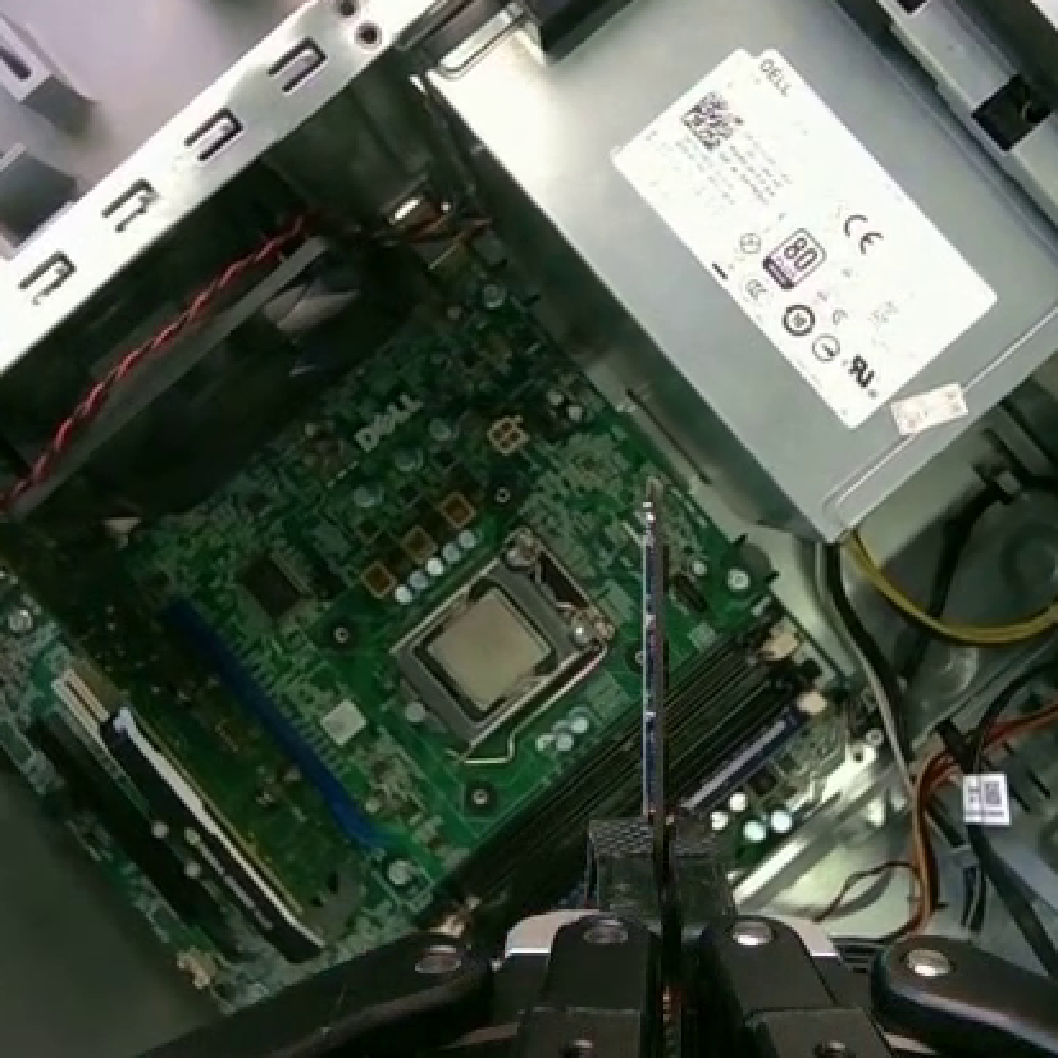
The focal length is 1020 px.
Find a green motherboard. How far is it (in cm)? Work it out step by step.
Location: (357, 672)
Opposite edges: (74, 824), (666, 471)
Apparent span = √((666 - 74)² + (824 - 471)²) = 689 px
True span ≈ 24.3 cm
Depth = focal length × true span / apparent span = 1020 × 24.3 / 689 = 36.0 cm
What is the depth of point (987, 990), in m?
0.099
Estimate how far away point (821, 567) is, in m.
0.348
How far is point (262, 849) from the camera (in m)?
0.290
